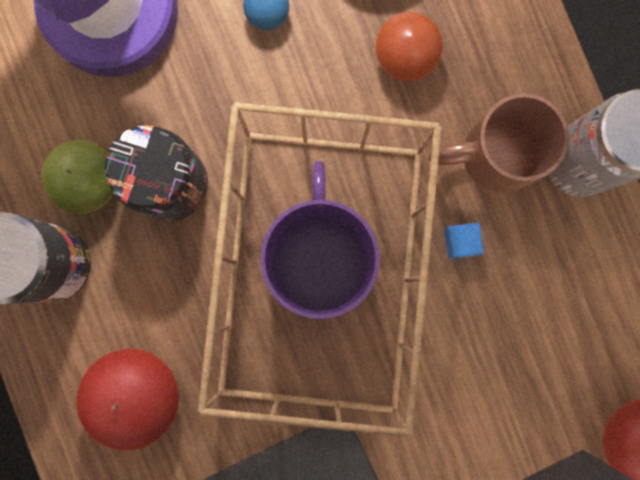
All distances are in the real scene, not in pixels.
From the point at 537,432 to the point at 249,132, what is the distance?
0.35m

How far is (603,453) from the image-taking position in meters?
0.69

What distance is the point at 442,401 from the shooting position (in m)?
0.69

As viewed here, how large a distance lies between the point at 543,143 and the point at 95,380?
41.5cm

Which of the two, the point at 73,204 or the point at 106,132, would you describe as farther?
the point at 106,132

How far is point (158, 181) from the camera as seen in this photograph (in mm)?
604

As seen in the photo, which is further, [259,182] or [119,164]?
[259,182]

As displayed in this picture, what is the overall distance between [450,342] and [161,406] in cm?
24.8

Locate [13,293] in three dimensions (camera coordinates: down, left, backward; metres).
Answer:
(0.038, 0.218, -0.575)

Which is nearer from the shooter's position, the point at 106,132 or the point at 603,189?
the point at 603,189

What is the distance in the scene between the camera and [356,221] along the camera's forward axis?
61.3 centimetres

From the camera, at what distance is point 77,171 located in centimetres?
64.7

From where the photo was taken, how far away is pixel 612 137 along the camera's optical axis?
22.14 inches

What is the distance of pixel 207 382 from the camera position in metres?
0.57

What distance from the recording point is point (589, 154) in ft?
1.94

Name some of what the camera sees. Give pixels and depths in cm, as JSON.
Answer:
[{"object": "jar", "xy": [156, 173], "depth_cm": 60.4}, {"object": "cube", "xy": [463, 240], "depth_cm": 67.3}]

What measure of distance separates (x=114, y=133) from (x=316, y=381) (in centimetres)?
27.8

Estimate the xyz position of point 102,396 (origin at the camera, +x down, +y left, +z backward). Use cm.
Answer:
(12.0, 16.7, -61.9)
